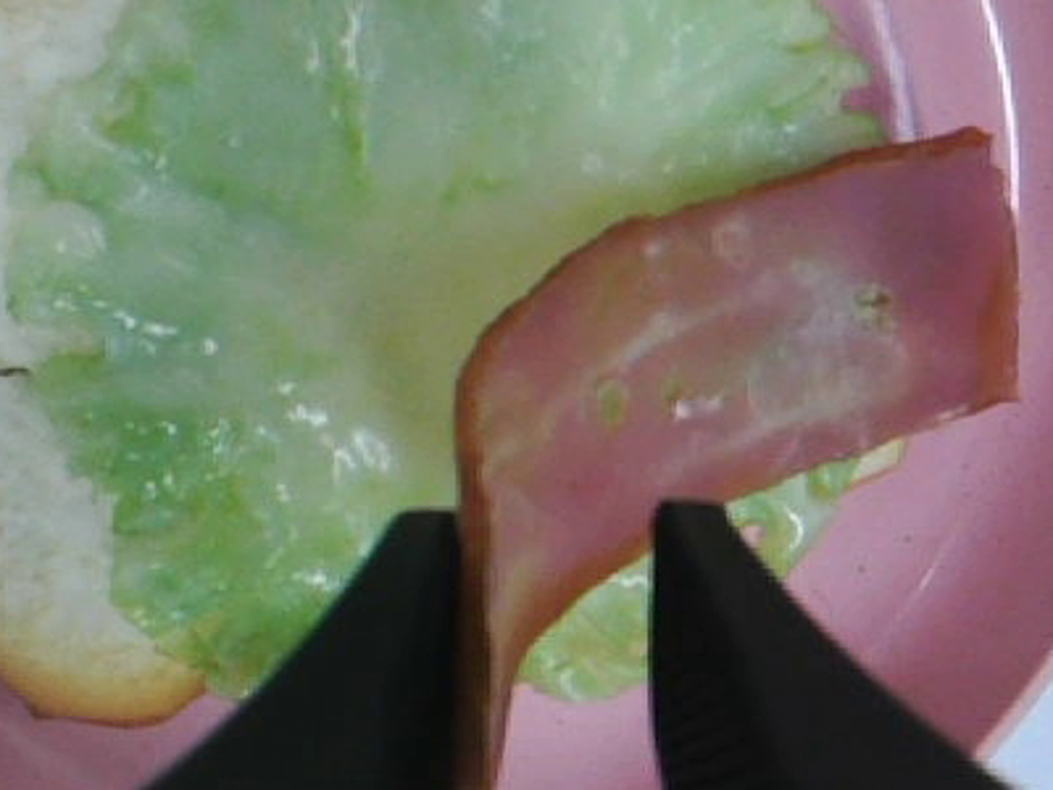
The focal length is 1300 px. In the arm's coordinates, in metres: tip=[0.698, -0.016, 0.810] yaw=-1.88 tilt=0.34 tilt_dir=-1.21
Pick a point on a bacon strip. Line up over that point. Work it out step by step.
Bacon strip: at (727, 343)
Going straight down, the gripper lands at: (436, 442)
Gap right in the image ≈ 0.029 m
Gap up in the image ≈ 0.017 m
Image right, in the arm's axes = (cos(yaw), sin(yaw)) = (cos(-1.88), sin(-1.88)) = (-0.304, -0.953)
Image up, in the arm's axes = (-sin(yaw), cos(yaw)) = (0.953, -0.304)
Move = gap right * image right + gap up * image up = 0.029 * (-0.304, -0.953) + 0.017 * (0.953, -0.304) = (0.007, -0.033) m
Goal = tip + move = (0.698, -0.016) + (0.007, -0.033) = (0.705, -0.049) m
Length of the move = sqrt(0.007^2 + (-0.033)^2) = 0.034 m
Lined up to begin with (within 0.02 m)? 0.034 >= 0.02, so no
